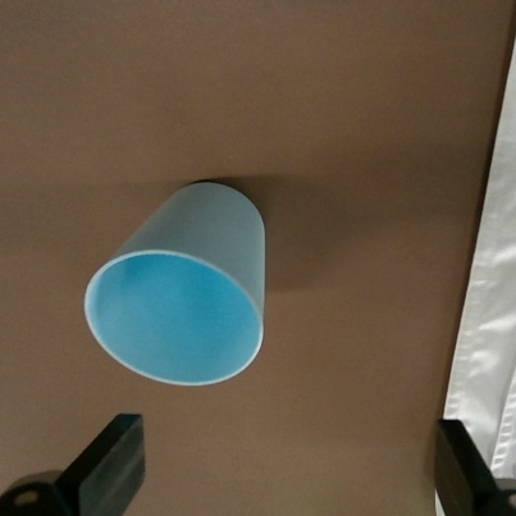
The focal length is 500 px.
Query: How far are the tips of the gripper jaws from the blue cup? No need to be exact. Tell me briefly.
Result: Around 0.12m to the blue cup.
